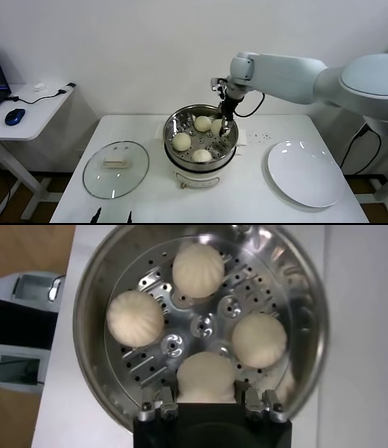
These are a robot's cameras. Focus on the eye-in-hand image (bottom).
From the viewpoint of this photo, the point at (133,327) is 0.248 m away.
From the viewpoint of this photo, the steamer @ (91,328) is 0.247 m away.
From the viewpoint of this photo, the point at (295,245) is 0.248 m away.
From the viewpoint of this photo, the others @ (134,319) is 0.246 m away.
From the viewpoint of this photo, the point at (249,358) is 0.268 m away.
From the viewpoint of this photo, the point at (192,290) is 0.275 m away.
